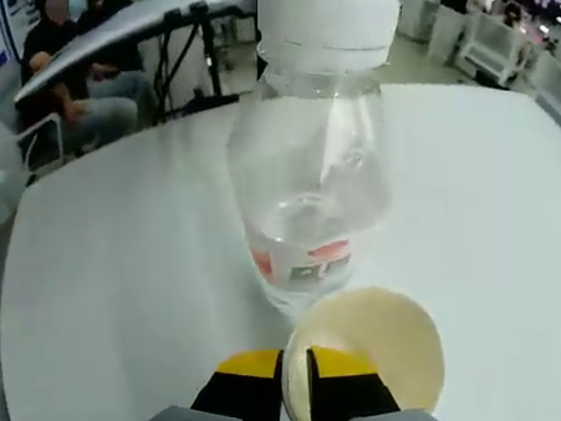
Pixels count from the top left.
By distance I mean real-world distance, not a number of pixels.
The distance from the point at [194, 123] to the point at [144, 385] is 27.7 cm.
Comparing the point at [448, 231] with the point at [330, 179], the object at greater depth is the point at [448, 231].
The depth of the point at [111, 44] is 17.4 cm.
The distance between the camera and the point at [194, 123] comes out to 29.6 cm.
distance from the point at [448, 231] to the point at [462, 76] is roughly 314.0 cm
